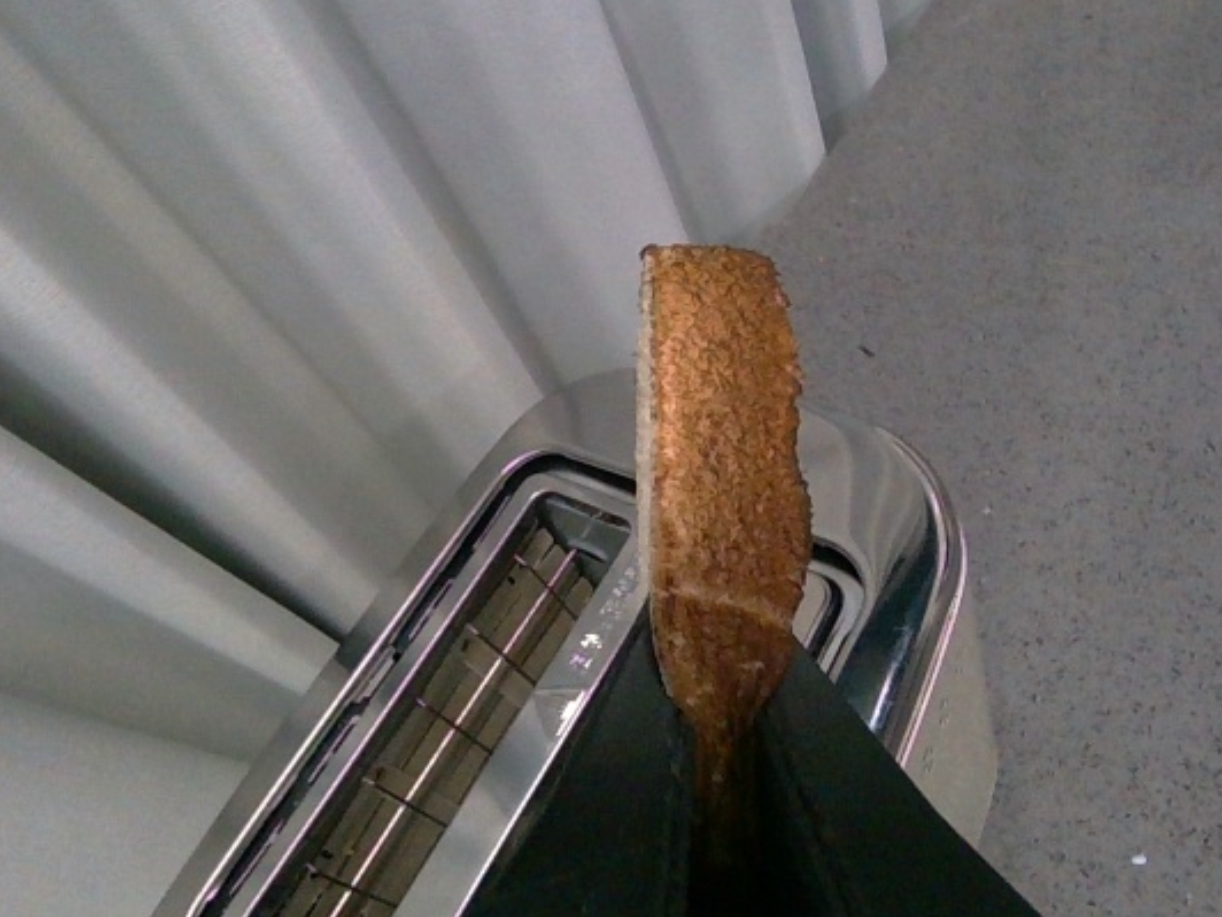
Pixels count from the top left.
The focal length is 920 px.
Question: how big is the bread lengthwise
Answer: approx. 4.9 cm

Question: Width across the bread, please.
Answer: approx. 1.6 cm

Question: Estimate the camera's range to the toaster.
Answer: approx. 24.7 cm

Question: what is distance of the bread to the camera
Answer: approx. 8.5 cm

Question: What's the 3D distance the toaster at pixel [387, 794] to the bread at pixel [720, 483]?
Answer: approx. 20.2 cm

